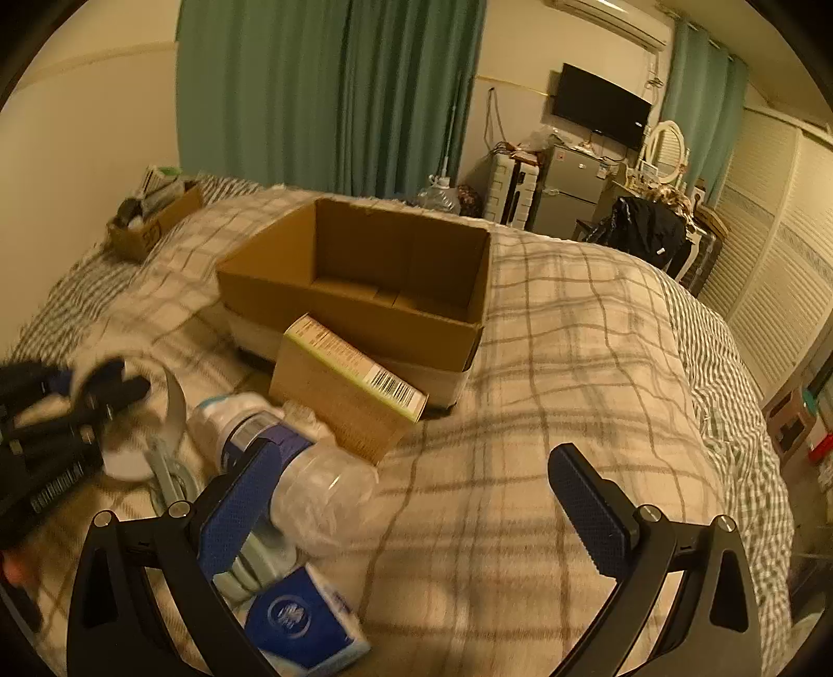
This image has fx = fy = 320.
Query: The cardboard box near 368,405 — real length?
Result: about 10.2 centimeters
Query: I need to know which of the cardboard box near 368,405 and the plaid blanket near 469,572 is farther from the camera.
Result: the cardboard box
